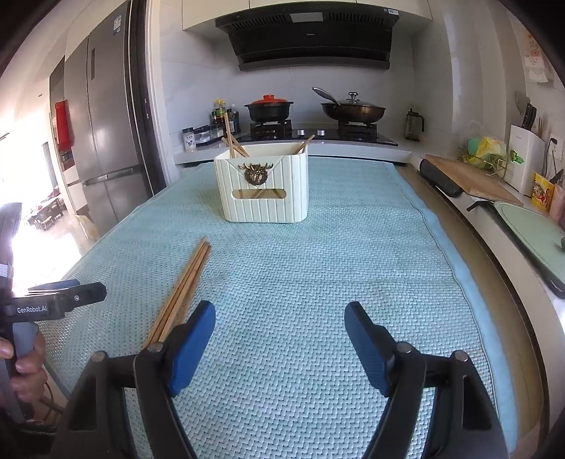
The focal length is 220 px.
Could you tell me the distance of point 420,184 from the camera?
54.1cm

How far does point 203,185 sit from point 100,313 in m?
0.477

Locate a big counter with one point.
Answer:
(477, 226)

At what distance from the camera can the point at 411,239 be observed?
0.325 meters

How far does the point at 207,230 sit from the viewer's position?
395mm

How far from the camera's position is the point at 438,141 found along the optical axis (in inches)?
28.92

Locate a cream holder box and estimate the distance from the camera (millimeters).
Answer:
[263,189], 357 millimeters

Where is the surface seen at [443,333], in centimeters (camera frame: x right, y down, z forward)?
(18.6, 10.0, 17.7)

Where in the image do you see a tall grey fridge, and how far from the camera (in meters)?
(106, 141), 0.820 meters

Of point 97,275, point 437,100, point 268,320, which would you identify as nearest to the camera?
point 268,320

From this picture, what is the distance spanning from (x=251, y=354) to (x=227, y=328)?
0.143 feet

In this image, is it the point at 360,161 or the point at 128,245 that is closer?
the point at 128,245

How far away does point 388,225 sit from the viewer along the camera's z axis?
1.197 feet

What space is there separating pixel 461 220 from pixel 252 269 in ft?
1.548

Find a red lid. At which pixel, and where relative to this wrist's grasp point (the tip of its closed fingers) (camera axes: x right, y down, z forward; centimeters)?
(269, 100), offset (-4.9, -74.4, 76.7)

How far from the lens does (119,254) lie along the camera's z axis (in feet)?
1.155

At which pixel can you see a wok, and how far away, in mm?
(353, 110), 769 mm

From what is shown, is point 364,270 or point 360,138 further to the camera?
point 360,138

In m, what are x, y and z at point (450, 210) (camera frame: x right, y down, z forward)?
(0.421, -0.084, 0.406)

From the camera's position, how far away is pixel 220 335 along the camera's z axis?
0.212 m

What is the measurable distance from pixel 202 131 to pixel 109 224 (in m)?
0.979

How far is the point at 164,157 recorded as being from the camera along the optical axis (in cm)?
82.2
